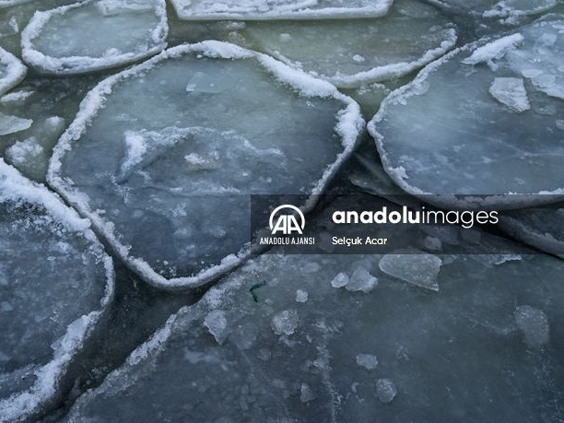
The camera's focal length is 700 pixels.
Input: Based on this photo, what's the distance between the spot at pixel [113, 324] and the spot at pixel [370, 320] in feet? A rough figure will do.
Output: 2
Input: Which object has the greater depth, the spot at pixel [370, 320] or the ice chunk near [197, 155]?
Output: ice chunk near [197, 155]
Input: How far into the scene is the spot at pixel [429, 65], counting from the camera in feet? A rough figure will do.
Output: 8
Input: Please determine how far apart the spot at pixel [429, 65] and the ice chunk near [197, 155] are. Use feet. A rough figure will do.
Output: 3
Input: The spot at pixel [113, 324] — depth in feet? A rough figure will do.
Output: 6
